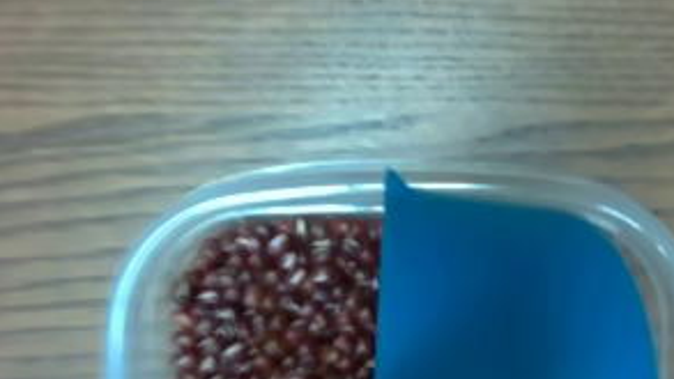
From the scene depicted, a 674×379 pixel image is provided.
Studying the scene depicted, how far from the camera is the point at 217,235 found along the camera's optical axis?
0.221m

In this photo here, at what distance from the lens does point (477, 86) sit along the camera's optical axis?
10.37 inches

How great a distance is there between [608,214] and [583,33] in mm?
94

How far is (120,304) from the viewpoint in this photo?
0.199m

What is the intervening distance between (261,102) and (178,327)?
0.294 ft

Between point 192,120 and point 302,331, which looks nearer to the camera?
point 302,331

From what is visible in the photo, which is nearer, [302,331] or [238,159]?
[302,331]

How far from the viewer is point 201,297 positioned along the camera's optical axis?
220mm

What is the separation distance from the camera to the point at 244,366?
0.218m

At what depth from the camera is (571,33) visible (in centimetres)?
26.1

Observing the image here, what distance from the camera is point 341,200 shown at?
0.199m

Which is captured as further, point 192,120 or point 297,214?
point 192,120

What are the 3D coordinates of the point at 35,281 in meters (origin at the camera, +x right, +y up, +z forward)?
(-0.108, -0.034, 0.277)

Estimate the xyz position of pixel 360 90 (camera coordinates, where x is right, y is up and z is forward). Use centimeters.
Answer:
(0.9, 3.5, 26.7)

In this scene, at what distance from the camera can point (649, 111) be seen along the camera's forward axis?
0.258 metres

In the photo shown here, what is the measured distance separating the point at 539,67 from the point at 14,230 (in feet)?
0.647

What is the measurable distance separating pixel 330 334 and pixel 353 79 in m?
0.097

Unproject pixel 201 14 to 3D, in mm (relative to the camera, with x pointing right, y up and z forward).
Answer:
(-48, 62, 273)

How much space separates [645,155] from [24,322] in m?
0.231

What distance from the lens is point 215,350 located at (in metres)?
0.219

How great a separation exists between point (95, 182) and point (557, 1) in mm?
177
